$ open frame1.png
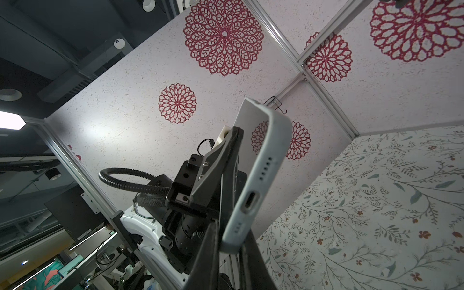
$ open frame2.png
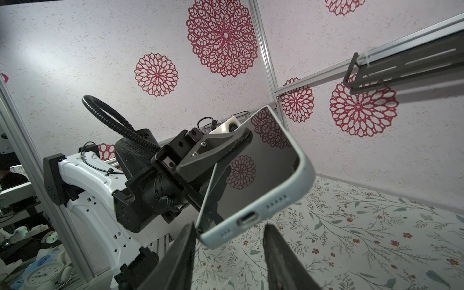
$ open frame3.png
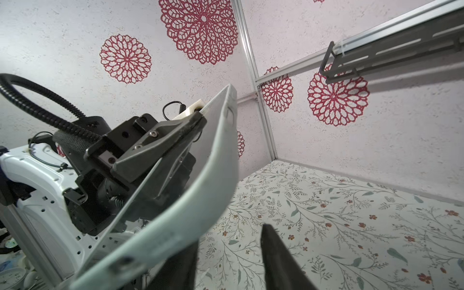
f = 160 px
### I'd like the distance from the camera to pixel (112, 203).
Looks like 212mm.

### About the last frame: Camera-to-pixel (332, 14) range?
Looks like 495mm.

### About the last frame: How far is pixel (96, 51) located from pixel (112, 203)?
Approximately 618mm.

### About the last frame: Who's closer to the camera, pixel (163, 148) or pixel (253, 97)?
Pixel (163, 148), by the look of it.

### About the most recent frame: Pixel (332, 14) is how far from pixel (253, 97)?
Close to 448mm.

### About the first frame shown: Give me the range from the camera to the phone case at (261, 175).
About 64mm.

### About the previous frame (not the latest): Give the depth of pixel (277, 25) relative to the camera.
The depth is 752mm.

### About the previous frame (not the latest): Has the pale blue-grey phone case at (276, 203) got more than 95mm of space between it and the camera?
No

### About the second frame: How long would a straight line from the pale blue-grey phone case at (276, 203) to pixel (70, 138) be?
Looks like 797mm.

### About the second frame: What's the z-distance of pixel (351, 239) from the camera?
Maybe 425mm.

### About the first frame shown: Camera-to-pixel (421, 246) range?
The depth is 291mm.

